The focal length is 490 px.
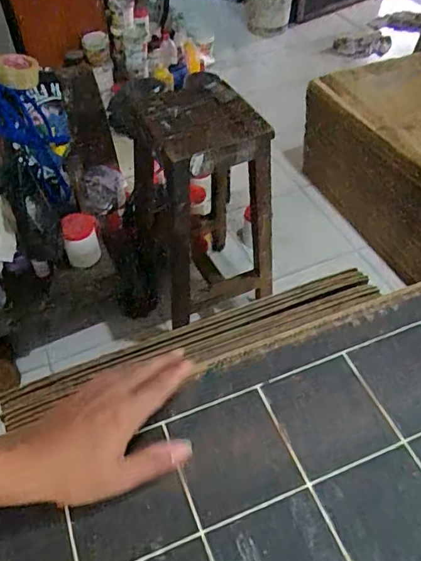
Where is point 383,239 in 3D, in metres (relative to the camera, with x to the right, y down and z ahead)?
(0.675, -0.162, 1.908)

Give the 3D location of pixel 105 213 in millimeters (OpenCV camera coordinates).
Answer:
(-392, -251, 1800)

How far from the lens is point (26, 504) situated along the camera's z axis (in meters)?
0.402

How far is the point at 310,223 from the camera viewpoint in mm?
2090

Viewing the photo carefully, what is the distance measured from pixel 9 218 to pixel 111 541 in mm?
1163

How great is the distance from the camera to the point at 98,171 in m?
1.642

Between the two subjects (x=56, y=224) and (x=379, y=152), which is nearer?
(x=56, y=224)

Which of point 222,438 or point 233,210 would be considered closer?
point 222,438

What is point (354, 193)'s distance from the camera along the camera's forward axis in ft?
6.332

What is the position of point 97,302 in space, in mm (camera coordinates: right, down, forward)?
(-374, 71, 1610)

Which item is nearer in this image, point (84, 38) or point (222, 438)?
point (222, 438)

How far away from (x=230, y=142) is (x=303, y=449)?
34.96 inches

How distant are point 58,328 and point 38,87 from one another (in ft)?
2.542

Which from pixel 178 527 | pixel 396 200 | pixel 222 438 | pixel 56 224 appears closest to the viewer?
pixel 178 527

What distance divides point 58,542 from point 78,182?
1.196 meters

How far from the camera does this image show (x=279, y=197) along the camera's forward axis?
2111mm

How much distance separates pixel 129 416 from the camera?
0.431 m

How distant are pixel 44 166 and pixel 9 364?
695mm

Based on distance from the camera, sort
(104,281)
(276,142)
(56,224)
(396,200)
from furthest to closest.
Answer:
(276,142) → (396,200) → (104,281) → (56,224)

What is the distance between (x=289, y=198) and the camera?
2.097 metres

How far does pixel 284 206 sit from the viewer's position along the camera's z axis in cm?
211.1

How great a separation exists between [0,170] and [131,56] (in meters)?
1.310

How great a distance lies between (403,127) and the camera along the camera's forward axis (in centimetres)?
164.0
